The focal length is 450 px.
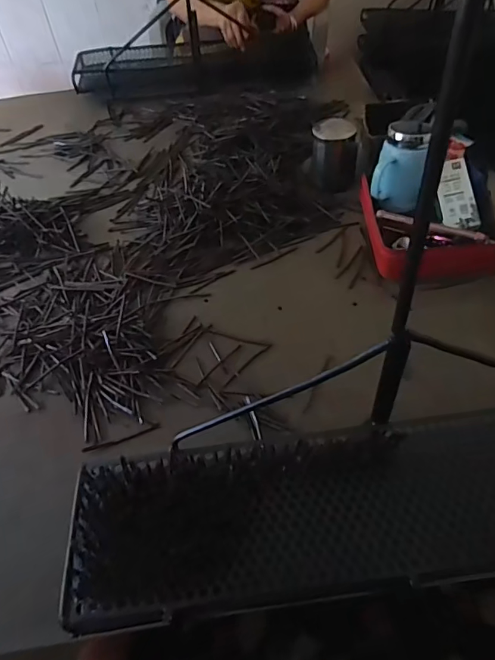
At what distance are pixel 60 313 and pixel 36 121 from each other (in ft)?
2.160

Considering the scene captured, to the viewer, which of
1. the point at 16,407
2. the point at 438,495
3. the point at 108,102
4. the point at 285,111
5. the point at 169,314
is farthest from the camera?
the point at 108,102

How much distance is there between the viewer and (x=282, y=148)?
3.141 feet

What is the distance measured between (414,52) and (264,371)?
168.7 centimetres

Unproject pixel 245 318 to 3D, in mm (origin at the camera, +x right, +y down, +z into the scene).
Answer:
(-4, -17, 684)

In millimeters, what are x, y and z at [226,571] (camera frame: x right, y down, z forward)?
(-19, 217, 410)

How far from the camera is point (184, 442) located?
0.560m

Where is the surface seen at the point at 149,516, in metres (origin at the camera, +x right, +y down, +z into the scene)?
(-0.092, 0.174, 0.425)

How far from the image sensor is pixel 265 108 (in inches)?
41.25

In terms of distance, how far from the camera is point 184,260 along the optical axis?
0.760 meters

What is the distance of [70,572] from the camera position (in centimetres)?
40.7

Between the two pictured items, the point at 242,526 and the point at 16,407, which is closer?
the point at 242,526

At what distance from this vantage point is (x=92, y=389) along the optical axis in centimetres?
61.7

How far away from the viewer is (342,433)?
576 millimetres

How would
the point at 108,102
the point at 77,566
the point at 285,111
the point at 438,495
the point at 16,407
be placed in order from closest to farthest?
the point at 77,566, the point at 438,495, the point at 16,407, the point at 285,111, the point at 108,102

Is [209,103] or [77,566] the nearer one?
[77,566]

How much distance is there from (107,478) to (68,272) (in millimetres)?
432

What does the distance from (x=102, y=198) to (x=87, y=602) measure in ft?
2.375

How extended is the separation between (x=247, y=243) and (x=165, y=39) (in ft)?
3.076

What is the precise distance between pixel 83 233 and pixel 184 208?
0.655ft

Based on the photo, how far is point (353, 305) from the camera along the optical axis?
699mm

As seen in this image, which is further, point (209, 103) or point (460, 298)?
point (209, 103)

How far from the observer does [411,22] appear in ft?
5.461
